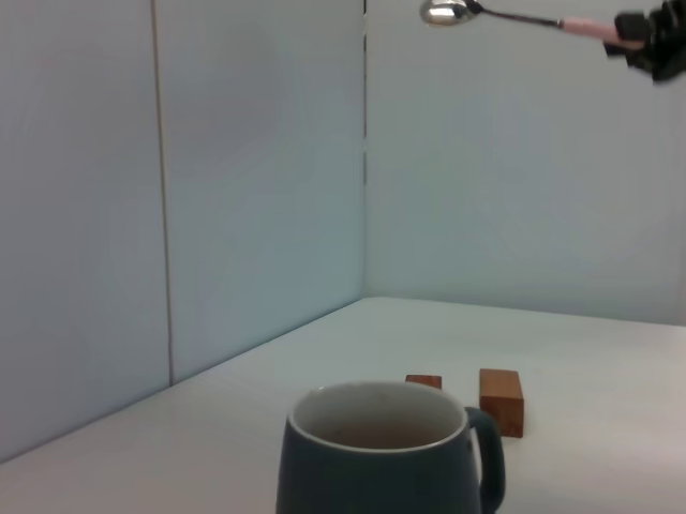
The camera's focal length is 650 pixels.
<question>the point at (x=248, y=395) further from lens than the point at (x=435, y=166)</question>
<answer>nope</answer>
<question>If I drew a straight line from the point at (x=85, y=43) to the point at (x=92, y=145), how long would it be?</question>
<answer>75 mm</answer>
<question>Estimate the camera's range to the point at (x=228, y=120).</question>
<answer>651 mm</answer>
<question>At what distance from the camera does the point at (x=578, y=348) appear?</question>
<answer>694 mm</answer>
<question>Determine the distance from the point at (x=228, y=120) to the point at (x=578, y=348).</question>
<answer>433 mm</answer>
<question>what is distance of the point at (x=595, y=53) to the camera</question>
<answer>811 mm</answer>
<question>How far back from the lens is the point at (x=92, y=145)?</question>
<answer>500 mm</answer>
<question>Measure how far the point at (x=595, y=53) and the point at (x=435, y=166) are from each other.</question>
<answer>242 mm</answer>
